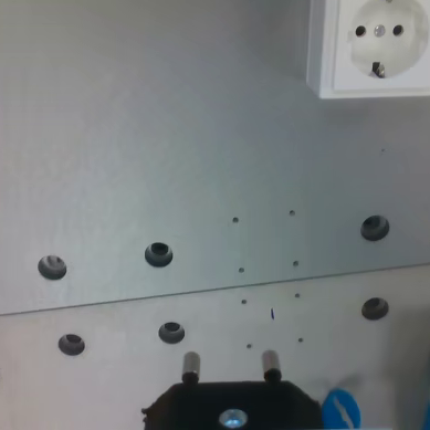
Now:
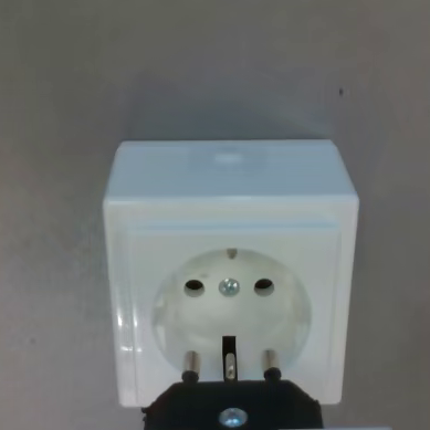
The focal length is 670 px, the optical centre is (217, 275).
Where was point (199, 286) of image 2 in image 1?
[363, 31]
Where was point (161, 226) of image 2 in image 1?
out of view
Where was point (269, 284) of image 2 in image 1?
[400, 29]
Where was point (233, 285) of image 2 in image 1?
[381, 30]
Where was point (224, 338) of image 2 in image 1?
[375, 62]
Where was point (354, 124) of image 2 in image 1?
out of view
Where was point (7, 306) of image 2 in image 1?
[235, 69]
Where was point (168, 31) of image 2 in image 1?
out of view
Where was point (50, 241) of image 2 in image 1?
[265, 25]
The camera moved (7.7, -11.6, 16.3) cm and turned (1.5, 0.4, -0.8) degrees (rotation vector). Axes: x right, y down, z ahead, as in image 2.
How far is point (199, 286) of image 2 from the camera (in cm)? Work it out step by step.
Match in image 1: (363, 31)
Lens distortion: small
Corrected for the turn = (363, 31) rotated by (-1.5, -0.4, 0.8) degrees = (360, 53)
Parallax in y = 53 - 286 = -233 px
Pixels from centre = 53 - 275 = -222 px
Depth = (focal length * move down - pixels from centre * move ahead) / parallax = (670 * (-11.6) - (-222) * 16.3) / (-233) = (-7772 - (-3618.6)) / (-233) = -4153.4 / (-233) = 17.8 cm
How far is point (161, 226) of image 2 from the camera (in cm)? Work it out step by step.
Match in image 1: out of view, so can't triangulate
Estimated depth ≈ 15.4 cm
